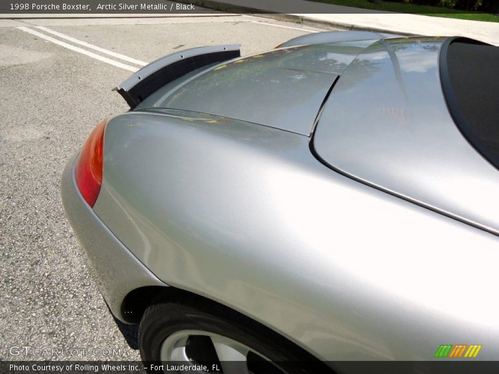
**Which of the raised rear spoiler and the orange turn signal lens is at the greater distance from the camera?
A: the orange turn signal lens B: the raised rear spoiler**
B

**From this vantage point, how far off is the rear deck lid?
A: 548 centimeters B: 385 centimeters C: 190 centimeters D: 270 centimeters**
C

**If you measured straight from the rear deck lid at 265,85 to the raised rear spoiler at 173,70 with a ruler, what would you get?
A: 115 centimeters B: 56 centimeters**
B

